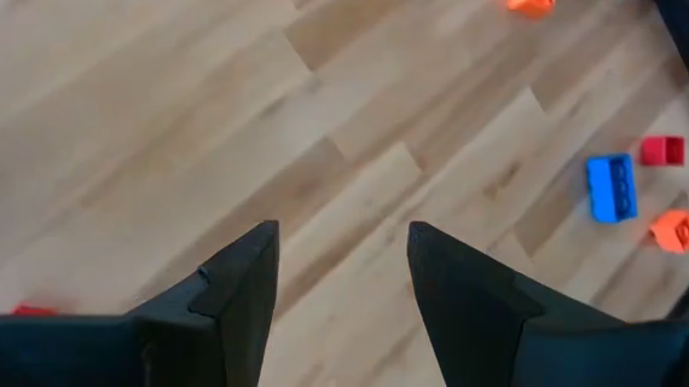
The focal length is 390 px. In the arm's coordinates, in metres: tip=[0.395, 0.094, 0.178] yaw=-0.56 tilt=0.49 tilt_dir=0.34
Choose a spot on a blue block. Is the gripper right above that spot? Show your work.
Blue block: at (608, 168)
Going straight down, the gripper lands at: (248, 206)
Gap right in the image: about 0.347 m
Gap up in the image: about 0.029 m
Image right, in the arm's axes = (cos(yaw), sin(yaw)) = (cos(-0.56), sin(-0.56)) = (0.847, -0.531)
Image up, in the arm's axes = (-sin(yaw), cos(yaw)) = (0.531, 0.847)
Move = gap right * image right + gap up * image up = 0.347 * (0.847, -0.531) + 0.029 * (0.531, 0.847) = (0.309, -0.160) m
Goal = tip + move = (0.395, 0.094) + (0.309, -0.160) = (0.704, -0.066) m
Distance to move = sqrt(0.309^2 + (-0.160)^2) = 0.348 m
Lined up (within 0.02 m)? 0.348 >= 0.02, so no
